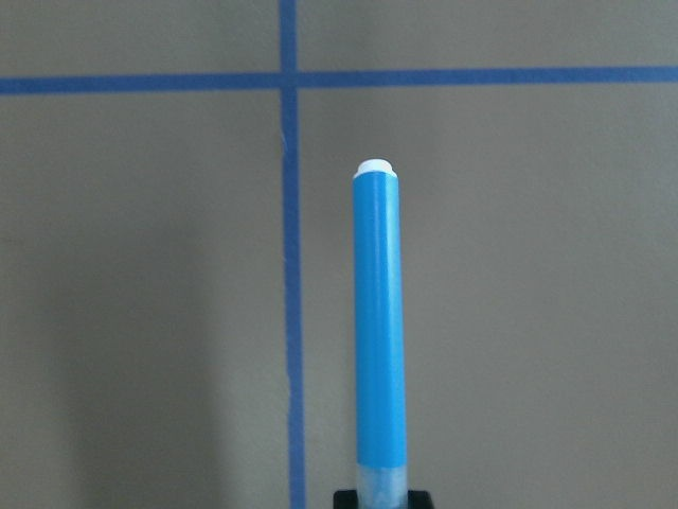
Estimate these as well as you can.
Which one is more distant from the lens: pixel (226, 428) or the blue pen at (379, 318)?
Pixel (226, 428), it's more distant.
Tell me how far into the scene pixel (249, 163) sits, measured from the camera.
About 29.0 centimetres from the camera.
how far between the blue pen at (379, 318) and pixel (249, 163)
Approximately 18.0 centimetres.
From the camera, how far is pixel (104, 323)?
Its depth is about 28.9 centimetres.
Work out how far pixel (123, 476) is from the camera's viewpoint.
29.8 centimetres, roughly.
